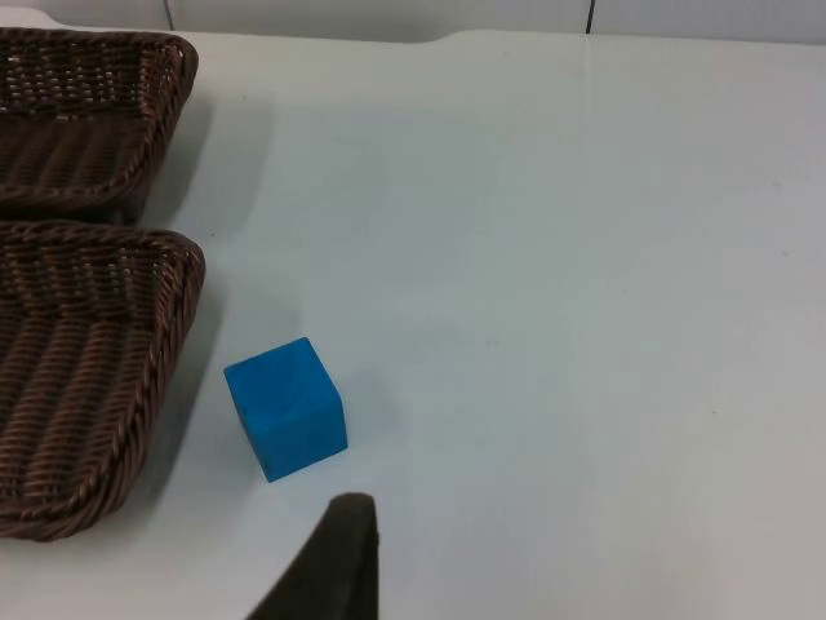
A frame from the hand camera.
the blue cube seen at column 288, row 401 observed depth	0.409 m.
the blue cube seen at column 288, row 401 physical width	0.050 m.
